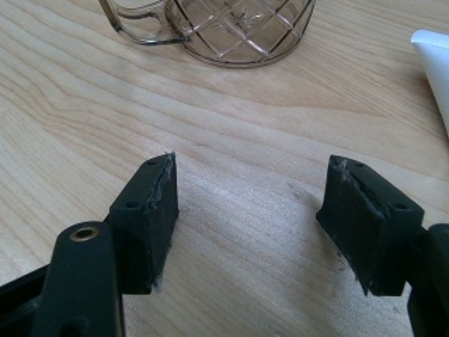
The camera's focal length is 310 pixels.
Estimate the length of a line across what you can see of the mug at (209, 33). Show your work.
Actual size ~ 8.5 cm
Edge pixels: (119, 33), (302, 33)
Size in pixels = 302 - 119 = 183 px
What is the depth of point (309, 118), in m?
0.129
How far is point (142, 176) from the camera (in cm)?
8.0
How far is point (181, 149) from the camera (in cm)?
12.2
